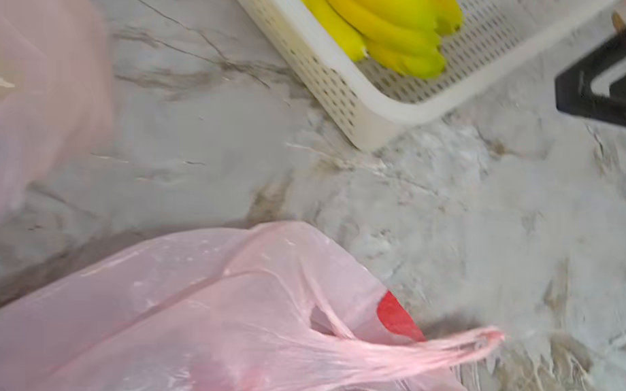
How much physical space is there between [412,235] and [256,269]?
0.448 feet

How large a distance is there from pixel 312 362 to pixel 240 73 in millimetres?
235

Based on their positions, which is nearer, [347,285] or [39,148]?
[39,148]

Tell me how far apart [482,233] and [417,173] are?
0.077 m

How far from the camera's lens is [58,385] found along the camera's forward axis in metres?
0.289

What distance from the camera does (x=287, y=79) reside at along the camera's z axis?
16.54 inches

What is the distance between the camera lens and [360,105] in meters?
0.326

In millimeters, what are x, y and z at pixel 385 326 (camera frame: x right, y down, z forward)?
(53, 90, 323)

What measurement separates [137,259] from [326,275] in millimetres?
121

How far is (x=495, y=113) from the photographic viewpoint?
0.452 meters

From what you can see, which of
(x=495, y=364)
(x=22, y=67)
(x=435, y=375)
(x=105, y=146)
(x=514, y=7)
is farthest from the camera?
(x=514, y=7)

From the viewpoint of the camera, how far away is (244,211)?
0.361 m

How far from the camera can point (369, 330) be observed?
1.060 feet

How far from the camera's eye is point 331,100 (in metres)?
0.377

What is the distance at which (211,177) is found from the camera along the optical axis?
0.367 meters

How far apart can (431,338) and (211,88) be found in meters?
0.256

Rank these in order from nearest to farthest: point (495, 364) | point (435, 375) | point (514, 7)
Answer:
point (435, 375) < point (495, 364) < point (514, 7)

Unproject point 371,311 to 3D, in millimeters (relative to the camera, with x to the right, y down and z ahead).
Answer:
(44, 81, 330)

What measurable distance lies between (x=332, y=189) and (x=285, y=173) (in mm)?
39

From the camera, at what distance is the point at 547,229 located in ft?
1.312

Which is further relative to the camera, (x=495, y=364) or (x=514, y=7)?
(x=514, y=7)

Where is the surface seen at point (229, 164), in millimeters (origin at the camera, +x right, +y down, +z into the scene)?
(-59, -20, 375)

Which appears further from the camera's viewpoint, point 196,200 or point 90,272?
point 196,200
